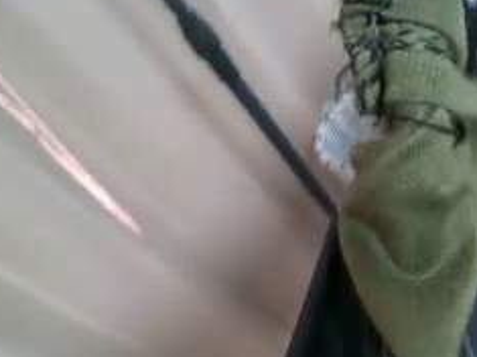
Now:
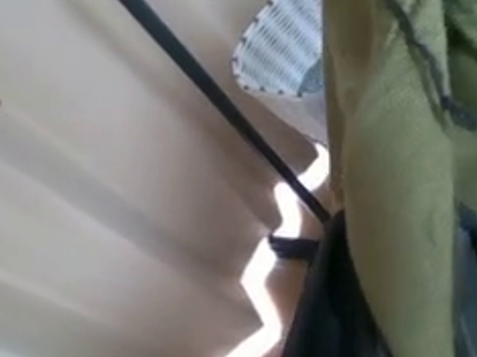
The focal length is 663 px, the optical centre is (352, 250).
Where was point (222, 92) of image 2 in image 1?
[306, 168]
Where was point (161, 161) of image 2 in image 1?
[242, 223]
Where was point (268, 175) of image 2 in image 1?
hidden
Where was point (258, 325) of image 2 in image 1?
out of view
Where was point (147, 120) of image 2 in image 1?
[234, 187]
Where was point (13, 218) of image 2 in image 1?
[115, 273]
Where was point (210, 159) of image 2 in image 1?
[284, 222]
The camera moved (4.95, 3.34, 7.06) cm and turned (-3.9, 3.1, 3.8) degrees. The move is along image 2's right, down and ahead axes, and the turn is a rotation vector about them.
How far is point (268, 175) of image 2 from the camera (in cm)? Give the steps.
Match in image 1: hidden, so can't triangulate
Estimated depth ≈ 129.6 cm
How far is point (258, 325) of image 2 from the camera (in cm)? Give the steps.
Match in image 1: out of view, so can't triangulate
Estimated depth ≈ 132.8 cm
